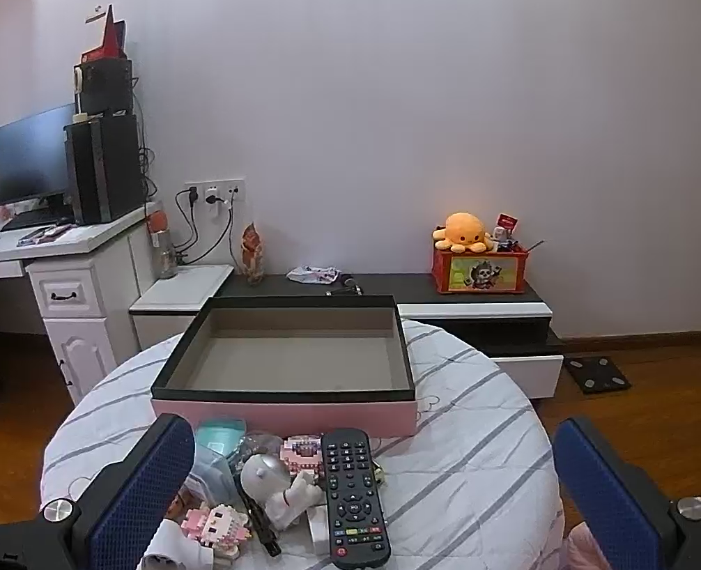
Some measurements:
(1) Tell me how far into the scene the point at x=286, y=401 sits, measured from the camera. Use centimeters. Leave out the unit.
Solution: 41.4
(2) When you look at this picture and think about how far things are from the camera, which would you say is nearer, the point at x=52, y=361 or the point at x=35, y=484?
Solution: point at x=35, y=484
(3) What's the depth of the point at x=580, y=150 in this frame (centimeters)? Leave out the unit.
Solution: 151.4
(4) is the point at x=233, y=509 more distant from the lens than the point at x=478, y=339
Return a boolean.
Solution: false
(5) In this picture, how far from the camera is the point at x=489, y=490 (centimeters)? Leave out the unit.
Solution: 34.7
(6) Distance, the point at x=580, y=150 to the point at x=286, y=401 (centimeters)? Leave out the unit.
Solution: 162.9
